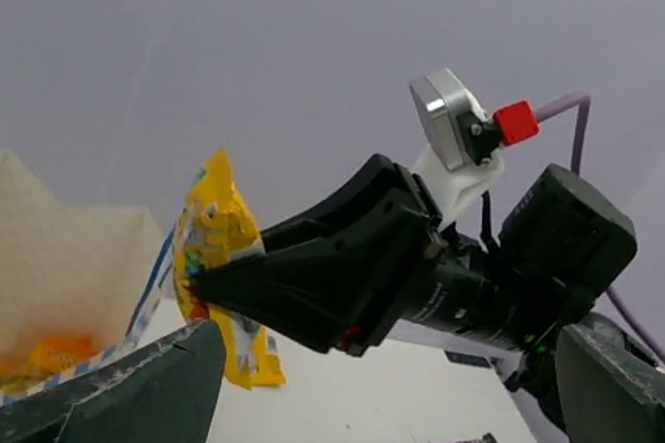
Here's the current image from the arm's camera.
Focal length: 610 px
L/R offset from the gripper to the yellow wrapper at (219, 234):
left by 9.1 centimetres
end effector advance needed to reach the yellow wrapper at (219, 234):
12.5 centimetres
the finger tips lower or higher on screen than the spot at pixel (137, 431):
higher
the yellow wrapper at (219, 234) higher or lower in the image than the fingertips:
higher
